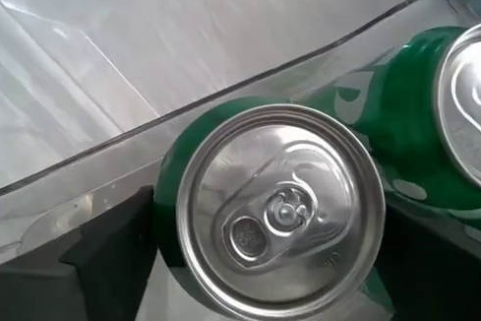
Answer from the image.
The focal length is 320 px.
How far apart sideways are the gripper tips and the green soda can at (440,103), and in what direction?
5.4cm to the right.
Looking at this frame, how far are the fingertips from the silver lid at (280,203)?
Approximately 2.6cm.
